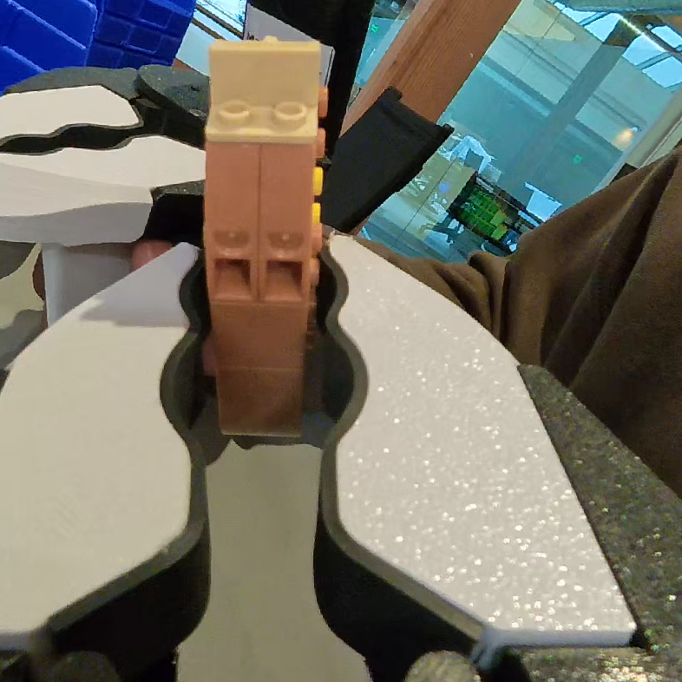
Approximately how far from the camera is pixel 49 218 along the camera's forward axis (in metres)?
0.162

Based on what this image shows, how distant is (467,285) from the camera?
40.8cm

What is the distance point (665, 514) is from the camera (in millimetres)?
79

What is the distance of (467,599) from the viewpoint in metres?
0.069
